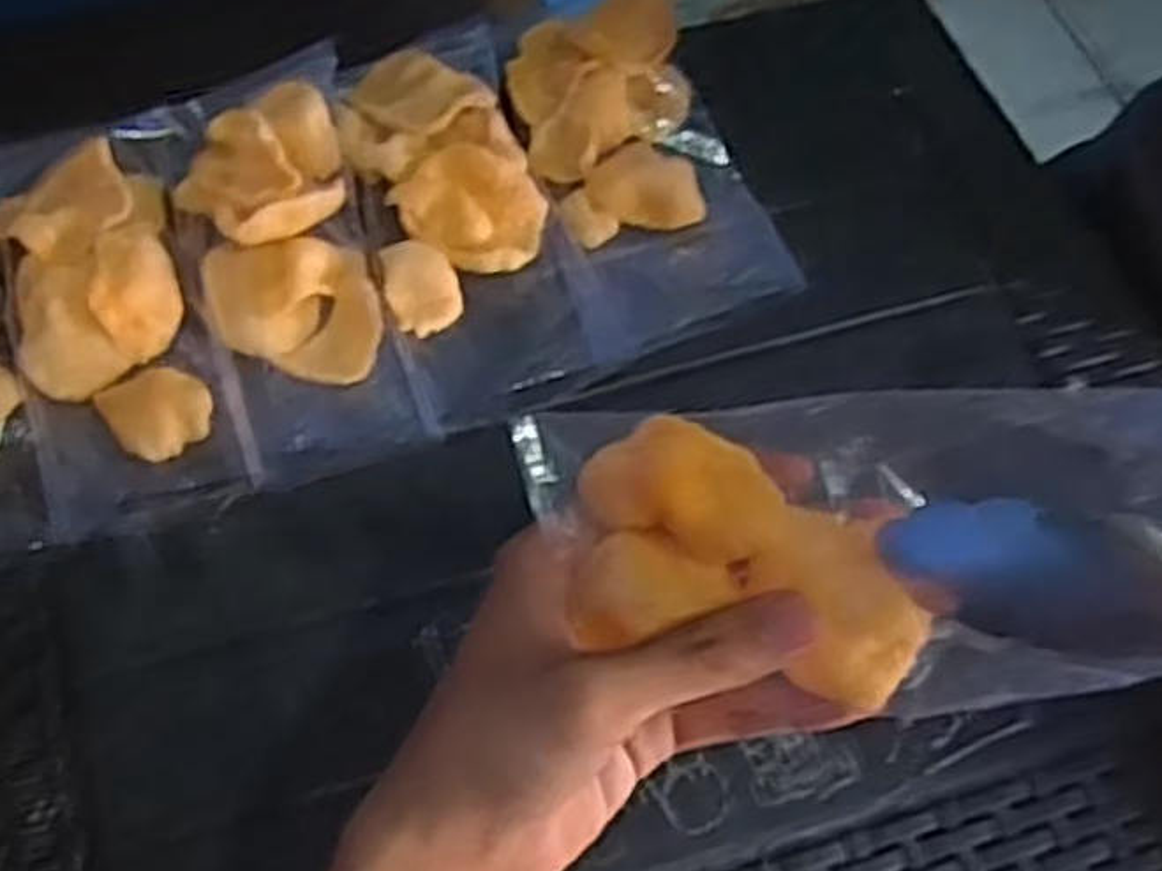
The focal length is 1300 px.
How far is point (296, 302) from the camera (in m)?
0.542
